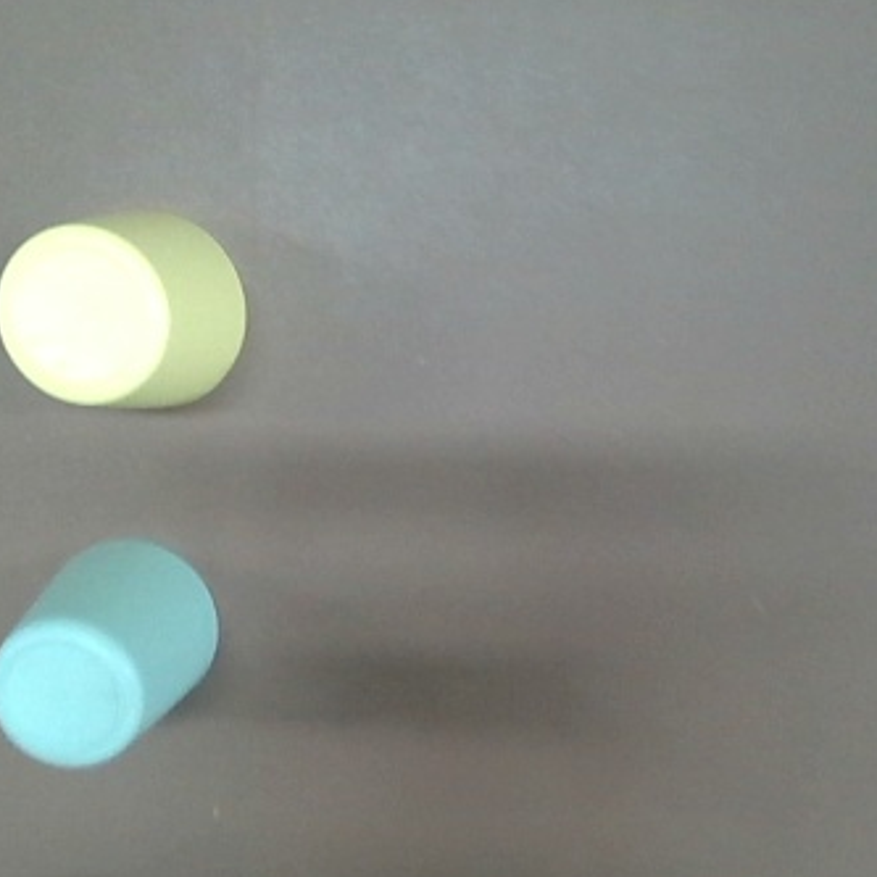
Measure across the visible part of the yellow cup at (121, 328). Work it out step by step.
Real size ≈ 6.2 cm
Opposite edges: (121, 214), (121, 404)
Apparent size = 404 − 214 = 190 px
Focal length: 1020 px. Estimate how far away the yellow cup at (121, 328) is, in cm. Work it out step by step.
Distance from the camera = focal length × real size ÷ apparent size = 1020 × 6.2 ÷ 190 = 33.3 cm
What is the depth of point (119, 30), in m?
0.374
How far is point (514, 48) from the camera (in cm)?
37.0
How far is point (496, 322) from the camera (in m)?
0.397
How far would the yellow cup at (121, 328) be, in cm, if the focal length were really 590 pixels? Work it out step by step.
Distance from the camera = focal length × real size ÷ apparent size = 590 × 6.2 ÷ 190 = 19.3 cm
